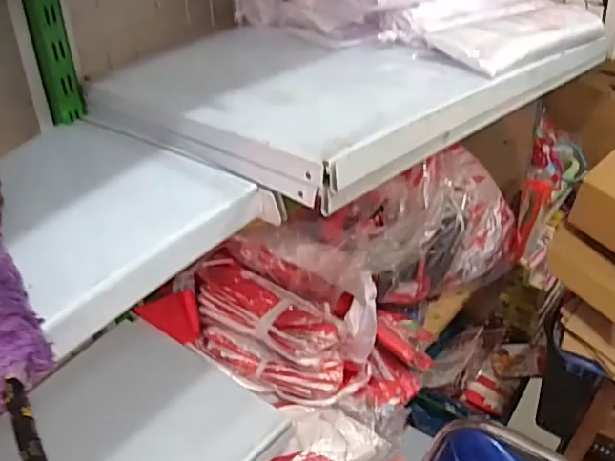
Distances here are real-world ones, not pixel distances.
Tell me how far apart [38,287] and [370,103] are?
0.410 metres

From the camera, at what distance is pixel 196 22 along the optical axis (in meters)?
0.861

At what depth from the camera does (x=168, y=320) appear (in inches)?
34.61

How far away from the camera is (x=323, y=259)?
3.098 ft

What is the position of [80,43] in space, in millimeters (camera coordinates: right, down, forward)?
(-301, -266, 733)

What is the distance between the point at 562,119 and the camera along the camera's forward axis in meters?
1.443

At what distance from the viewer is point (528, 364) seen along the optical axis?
1.444m

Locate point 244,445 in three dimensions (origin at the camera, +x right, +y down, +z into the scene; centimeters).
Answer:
(-7.9, 27.0, 70.0)

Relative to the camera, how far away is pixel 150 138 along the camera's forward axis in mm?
648

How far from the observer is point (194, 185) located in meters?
0.549

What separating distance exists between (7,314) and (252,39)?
637mm

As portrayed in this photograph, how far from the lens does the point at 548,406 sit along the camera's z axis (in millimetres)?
1242

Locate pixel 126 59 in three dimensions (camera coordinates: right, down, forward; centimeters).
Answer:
(-25.9, -25.9, 81.1)

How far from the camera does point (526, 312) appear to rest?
1.507 m
